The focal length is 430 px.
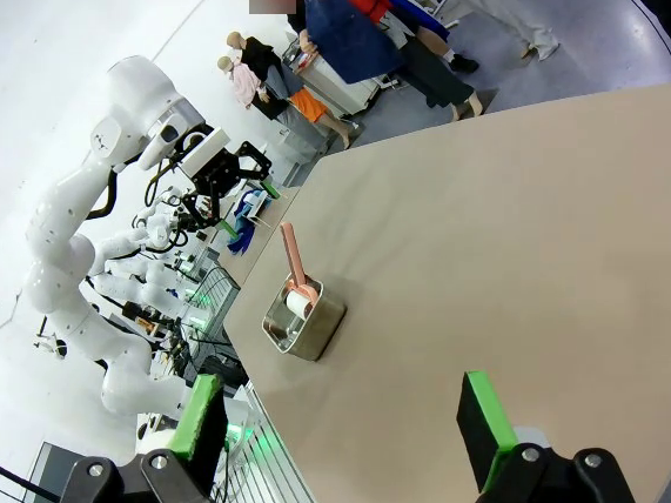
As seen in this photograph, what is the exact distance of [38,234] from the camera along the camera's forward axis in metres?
0.631

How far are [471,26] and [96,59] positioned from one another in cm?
383.0

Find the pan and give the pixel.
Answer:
[306,322]

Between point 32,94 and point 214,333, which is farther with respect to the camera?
point 32,94

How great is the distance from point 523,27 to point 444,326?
231.5 centimetres

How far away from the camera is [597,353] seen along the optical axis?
0.288 meters

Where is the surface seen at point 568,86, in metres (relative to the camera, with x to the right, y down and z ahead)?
(1.142, -0.836, 1.792)

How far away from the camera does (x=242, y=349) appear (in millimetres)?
969

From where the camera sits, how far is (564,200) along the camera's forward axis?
1.316ft

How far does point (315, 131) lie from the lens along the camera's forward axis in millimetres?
4655

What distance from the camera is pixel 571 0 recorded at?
2135 millimetres

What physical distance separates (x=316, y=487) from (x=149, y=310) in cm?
195.4

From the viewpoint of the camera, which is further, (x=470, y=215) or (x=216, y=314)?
(x=216, y=314)

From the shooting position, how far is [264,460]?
0.907m

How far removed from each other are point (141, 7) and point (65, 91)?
1.263 m

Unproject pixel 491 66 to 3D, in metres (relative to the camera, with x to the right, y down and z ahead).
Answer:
(1.038, -1.260, 2.563)

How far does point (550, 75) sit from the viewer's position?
1956mm

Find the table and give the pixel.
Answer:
[539,239]

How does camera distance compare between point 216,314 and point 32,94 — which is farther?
point 32,94
